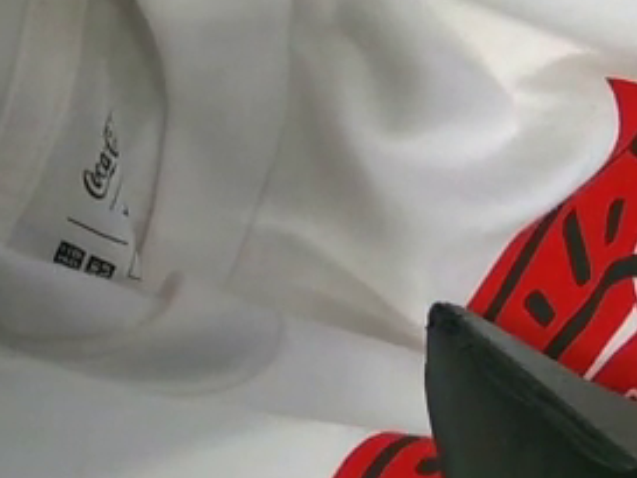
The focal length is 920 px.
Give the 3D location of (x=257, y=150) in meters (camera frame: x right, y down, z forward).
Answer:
(-0.012, -0.017, 0.179)

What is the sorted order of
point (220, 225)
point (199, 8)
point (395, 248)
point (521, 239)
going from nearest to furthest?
point (199, 8) < point (220, 225) < point (395, 248) < point (521, 239)

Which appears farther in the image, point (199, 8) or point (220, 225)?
point (220, 225)

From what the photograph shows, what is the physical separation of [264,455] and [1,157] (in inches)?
4.06

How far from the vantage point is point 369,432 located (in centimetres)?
23.7

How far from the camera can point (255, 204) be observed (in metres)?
0.184

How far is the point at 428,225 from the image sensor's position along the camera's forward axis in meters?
0.201

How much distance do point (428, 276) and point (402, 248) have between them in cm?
1.2

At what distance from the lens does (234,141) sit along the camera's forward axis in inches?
6.90

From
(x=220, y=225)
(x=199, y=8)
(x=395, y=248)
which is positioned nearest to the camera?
(x=199, y=8)

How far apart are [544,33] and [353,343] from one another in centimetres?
8.1

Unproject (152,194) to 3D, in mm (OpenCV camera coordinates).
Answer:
(-31, -8, 170)

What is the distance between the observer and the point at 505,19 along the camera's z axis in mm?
202

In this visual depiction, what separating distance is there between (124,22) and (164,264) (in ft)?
0.156

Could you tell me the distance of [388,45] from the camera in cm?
18.2

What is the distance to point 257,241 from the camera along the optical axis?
0.187m

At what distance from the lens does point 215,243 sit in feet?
0.593

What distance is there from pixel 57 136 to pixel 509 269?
0.428 feet

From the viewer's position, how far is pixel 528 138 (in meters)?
0.216

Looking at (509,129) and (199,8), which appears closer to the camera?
(199,8)

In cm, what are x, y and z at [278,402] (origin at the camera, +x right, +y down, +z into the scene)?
(-0.9, 3.7, 20.7)

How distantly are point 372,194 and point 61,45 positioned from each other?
2.88 inches

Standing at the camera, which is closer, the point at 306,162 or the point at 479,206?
the point at 306,162
